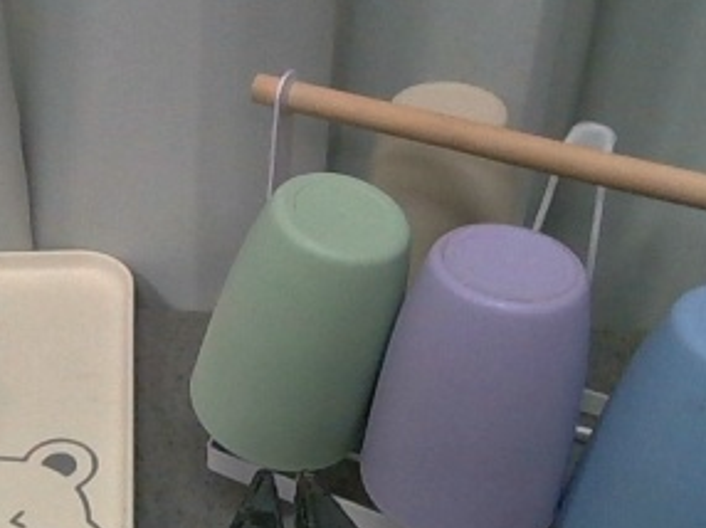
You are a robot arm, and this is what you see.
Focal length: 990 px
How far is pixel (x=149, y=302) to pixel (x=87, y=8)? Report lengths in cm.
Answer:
18.2 cm
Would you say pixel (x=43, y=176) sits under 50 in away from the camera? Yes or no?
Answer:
Yes
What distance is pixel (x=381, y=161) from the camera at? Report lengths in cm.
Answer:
46.5 cm
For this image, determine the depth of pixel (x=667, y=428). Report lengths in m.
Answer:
0.332 m
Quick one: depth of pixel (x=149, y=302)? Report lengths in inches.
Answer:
23.2 in
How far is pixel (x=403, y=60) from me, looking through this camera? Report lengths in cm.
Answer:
54.5 cm
